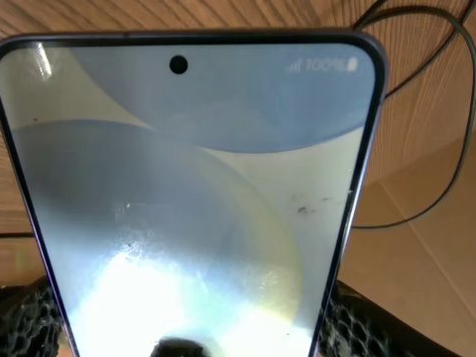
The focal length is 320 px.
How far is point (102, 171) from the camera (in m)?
0.07
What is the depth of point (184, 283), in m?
0.08
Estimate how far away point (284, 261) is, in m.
0.08
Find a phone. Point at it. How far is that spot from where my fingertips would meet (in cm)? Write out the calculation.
Where the fingertips would meet: at (191, 293), depth ~ 9.5 cm
Phone: at (188, 135), depth ~ 6.4 cm
Forward = object depth - fingertip depth = 6.4 - 9.5 = -3.1 cm
Right of the fingertips ~ 0.0 cm
Down from the fingertips ~ -4.2 cm
Distance = sqrt(forward**2 + right**2 + down**2) = sqrt((-3.1)**2 + 0.0**2 + (-4.2)**2) = 5.2 cm
